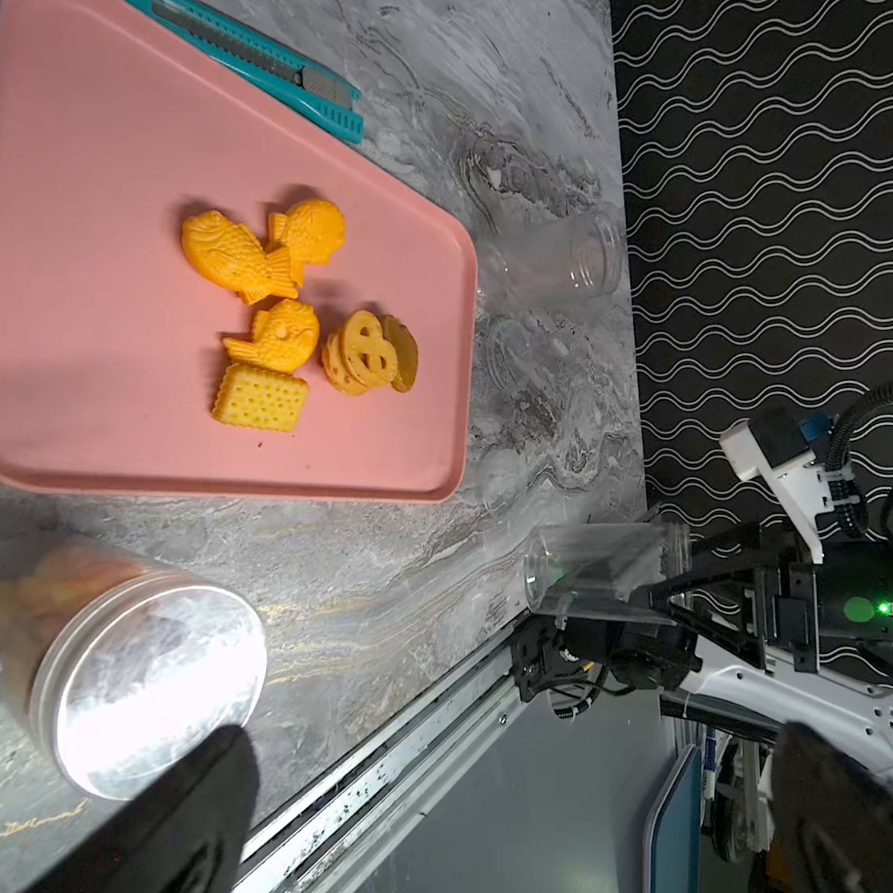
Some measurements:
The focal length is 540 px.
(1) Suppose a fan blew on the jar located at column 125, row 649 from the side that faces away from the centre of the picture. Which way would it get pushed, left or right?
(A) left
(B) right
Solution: B
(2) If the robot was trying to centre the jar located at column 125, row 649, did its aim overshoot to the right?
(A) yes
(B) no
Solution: A
